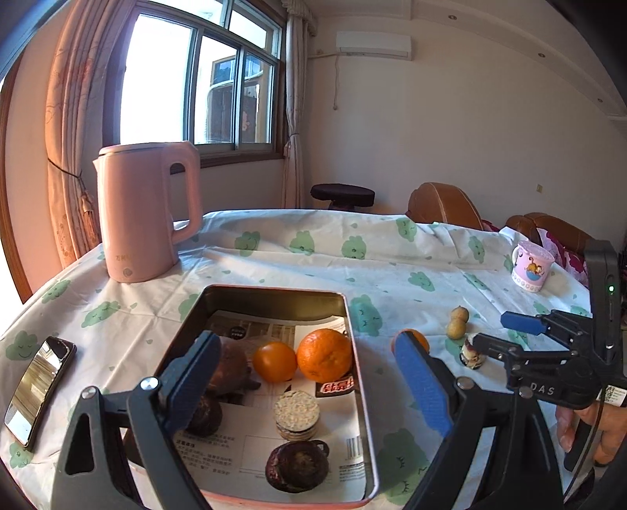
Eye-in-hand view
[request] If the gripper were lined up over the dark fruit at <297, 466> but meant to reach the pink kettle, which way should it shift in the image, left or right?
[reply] left
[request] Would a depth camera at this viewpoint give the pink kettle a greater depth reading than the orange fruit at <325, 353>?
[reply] yes
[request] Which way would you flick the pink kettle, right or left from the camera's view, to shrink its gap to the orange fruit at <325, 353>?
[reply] right
